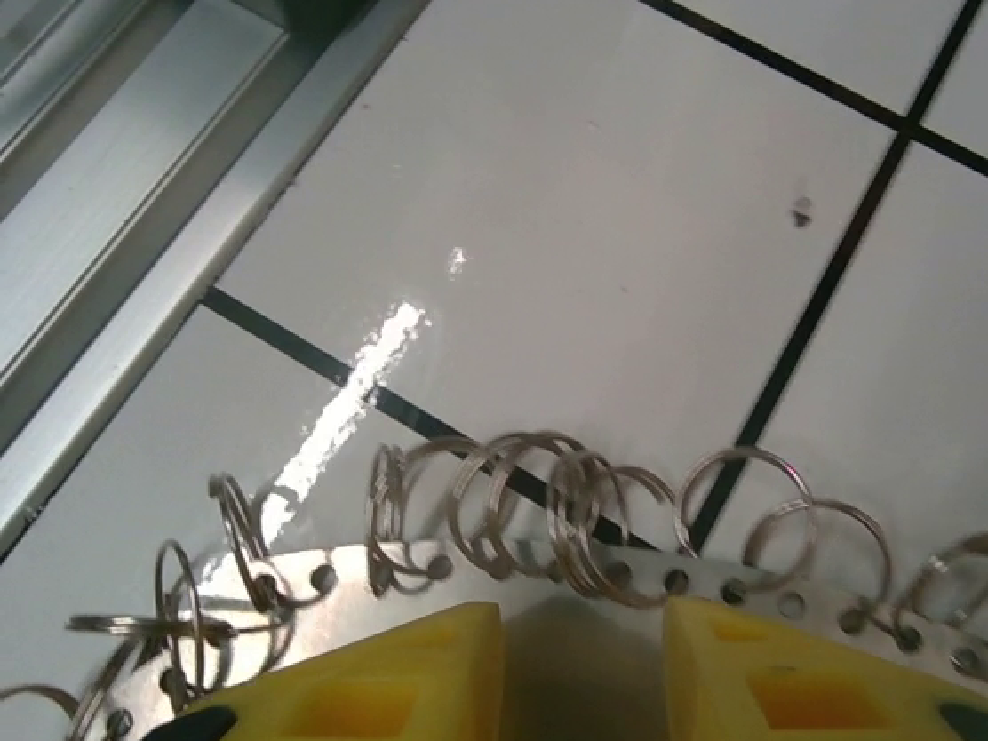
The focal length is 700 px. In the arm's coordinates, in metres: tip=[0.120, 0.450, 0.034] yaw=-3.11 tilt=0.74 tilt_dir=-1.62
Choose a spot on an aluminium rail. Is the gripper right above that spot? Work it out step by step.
Aluminium rail: at (162, 249)
Where the gripper would land: (573, 628)
Gap right in the image ≈ -0.075 m
Gap up in the image ≈ 0.068 m
Image right, in the arm's axes = (cos(yaw), sin(yaw)) = (cos(-3.11), sin(-3.11)) = (-1.000, -0.032)
Image up, in the arm's axes = (-sin(yaw), cos(yaw)) = (0.032, -1.000)
Move = gap right · image right + gap up · image up = -0.075 · (-1.000, -0.032) + 0.068 · (0.032, -1.000) = (0.077, -0.066) m
Target = tip + move = (0.120, 0.450) + (0.077, -0.066) = (0.197, 0.384) m
Distance to move = √(0.077² + (-0.066)²) = 0.101 m
Lined up (within 0.02 m)? 0.101 ≥ 0.02, so no
